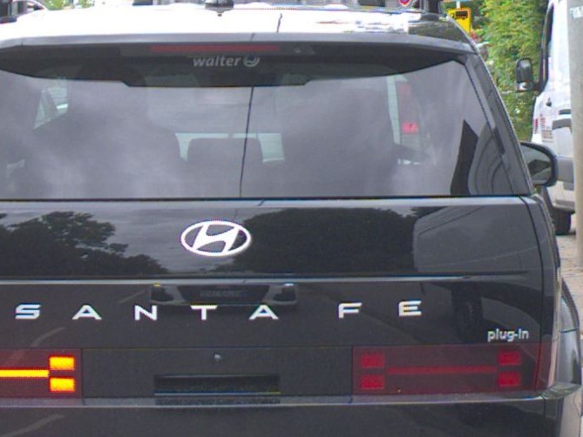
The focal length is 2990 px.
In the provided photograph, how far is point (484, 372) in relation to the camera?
280 inches

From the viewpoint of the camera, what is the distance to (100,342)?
23.3 feet

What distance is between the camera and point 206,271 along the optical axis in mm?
6999

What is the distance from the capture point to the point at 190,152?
9.01m

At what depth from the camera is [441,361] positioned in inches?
279

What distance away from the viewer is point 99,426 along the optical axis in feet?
23.2

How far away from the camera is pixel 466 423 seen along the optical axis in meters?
7.08

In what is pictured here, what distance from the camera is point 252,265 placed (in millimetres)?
6867

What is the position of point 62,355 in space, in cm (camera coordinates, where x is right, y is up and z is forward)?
(-55, -33, 718)

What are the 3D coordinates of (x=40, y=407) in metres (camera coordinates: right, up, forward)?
(-0.60, -0.45, 7.13)

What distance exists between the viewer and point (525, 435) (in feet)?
23.3
